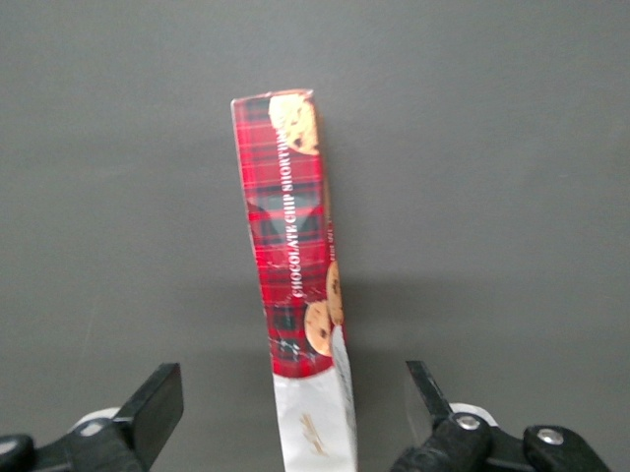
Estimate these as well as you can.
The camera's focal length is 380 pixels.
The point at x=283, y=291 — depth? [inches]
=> 8.3 in.
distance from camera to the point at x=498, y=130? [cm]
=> 28.0 cm.
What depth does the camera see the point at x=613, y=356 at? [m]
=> 0.307 m.
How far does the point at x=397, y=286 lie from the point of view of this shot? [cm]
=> 30.0 cm.
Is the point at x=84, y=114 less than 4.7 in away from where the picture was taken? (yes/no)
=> No.
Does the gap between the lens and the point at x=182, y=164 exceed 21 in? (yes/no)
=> No.
